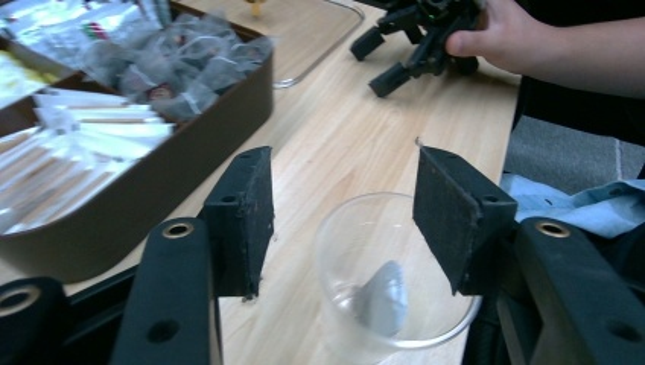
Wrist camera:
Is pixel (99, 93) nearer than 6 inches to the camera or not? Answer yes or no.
no

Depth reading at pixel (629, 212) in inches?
12.8

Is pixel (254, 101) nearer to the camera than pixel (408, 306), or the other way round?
pixel (408, 306)

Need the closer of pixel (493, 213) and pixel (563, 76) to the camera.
pixel (493, 213)

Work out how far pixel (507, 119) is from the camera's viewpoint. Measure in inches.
14.4

